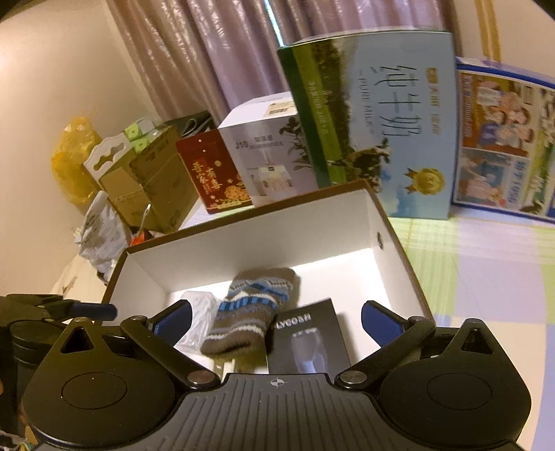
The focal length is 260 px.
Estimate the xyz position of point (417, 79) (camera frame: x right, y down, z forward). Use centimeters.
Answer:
(15.2, -17.2, 20.9)

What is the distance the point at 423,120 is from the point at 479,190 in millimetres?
164

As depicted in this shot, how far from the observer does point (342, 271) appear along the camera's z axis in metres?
0.337

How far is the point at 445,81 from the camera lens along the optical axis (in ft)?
0.643

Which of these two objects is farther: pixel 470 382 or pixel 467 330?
pixel 467 330

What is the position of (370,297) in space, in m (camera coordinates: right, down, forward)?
(0.114, 0.071, 0.298)

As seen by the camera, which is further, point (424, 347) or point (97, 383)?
point (424, 347)

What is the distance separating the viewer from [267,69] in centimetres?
109.4

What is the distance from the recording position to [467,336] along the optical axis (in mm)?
65

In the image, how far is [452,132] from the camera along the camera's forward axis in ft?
0.776

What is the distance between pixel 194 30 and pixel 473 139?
56.16 inches

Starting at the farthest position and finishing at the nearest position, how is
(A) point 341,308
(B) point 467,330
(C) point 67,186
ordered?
(C) point 67,186 > (A) point 341,308 > (B) point 467,330

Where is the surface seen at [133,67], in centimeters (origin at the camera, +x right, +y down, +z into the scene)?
(-99.4, -118.4, 128.9)

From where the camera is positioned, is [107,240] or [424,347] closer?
[424,347]

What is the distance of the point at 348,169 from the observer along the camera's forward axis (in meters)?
0.340

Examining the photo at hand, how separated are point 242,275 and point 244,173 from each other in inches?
6.75

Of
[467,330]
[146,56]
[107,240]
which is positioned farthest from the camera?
[146,56]

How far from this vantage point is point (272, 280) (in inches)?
12.54

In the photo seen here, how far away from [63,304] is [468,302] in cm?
43.3

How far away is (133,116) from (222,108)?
0.700m

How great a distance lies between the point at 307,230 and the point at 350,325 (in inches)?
4.97

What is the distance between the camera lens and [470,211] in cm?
32.8

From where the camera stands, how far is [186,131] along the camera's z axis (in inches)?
49.08
